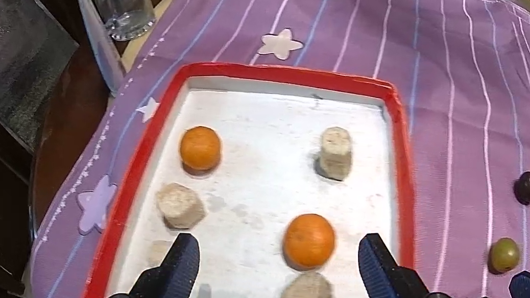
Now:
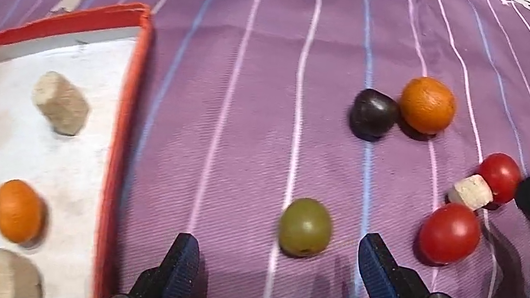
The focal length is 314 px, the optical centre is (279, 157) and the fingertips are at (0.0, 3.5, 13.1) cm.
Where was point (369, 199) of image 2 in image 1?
[526, 241]
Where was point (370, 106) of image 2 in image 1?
[529, 183]
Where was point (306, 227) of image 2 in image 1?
[509, 254]
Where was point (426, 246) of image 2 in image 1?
out of view
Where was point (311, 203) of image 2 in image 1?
[509, 240]
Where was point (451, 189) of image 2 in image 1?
out of view
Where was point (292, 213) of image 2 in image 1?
[501, 246]
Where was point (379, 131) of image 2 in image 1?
out of view
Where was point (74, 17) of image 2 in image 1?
[320, 74]
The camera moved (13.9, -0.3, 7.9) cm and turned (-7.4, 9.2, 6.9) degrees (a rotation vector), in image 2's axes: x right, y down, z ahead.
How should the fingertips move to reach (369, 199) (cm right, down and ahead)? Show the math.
Match in image 1: (526, 241)
Lens distortion: too large to triangulate
Depth by eye ~ 16.6 cm
Right of the camera ~ 4.9 cm
Down from the camera ~ 2.3 cm
Offset = (right, down, depth) - fingertips = (4.9, 2.3, 16.6) - (0.0, 3.5, 13.1) = (4.9, -1.2, 3.5) cm
If I closed now, would that point be between the fingertips? no
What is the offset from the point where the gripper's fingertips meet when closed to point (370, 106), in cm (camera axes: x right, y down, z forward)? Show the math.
Match in image 1: (529, 183)
Lens distortion: too large to triangulate
Depth by eye ~ 17.1 cm
Right of the camera ~ 5.2 cm
Down from the camera ~ -2.9 cm
Offset = (right, down, depth) - fingertips = (5.2, -2.9, 17.1) - (0.0, 3.5, 13.1) = (5.2, -6.4, 4.0) cm
If I closed now, would that point be between the fingertips? no
